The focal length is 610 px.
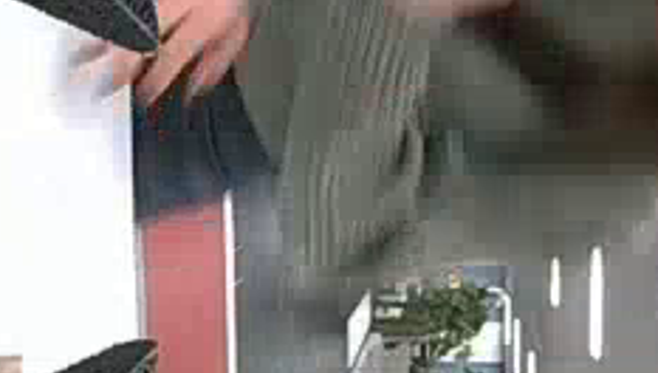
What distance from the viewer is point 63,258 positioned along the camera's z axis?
50.6 cm

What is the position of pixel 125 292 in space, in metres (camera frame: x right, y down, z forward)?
(-0.189, 0.100, 0.596)

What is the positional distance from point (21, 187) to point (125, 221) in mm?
141

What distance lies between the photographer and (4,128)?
44.5cm

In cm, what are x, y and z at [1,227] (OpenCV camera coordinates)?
(-22.3, 2.8, 44.3)

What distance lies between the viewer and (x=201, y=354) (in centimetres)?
296.6

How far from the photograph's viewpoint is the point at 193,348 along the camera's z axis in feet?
9.448

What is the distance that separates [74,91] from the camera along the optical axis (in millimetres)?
523

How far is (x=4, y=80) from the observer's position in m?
0.446

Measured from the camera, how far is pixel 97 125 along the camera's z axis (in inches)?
21.68

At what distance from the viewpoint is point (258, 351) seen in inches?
148.00

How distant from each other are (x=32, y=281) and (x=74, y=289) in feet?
0.169

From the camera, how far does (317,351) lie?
17.331 feet

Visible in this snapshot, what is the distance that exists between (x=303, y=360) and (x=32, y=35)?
461.0 centimetres

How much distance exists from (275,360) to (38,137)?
3819mm

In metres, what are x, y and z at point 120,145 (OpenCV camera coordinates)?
(-0.190, -0.038, 0.586)
